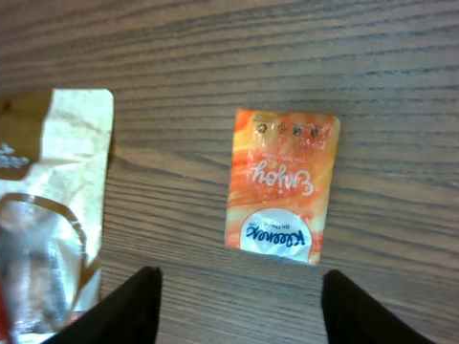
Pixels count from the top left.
fingertip approach distance the small rectangular orange sachet: 72 mm
the tan-and-brown snack pouch L-R distance from jaws: 141 mm to the left
jaw alignment to the small rectangular orange sachet: 20 mm to the right, then 20 mm up
gripper line to the tan-and-brown snack pouch, vertical (wrist cam): 7 mm up
remaining fingertip advance to the tan-and-brown snack pouch: 119 mm
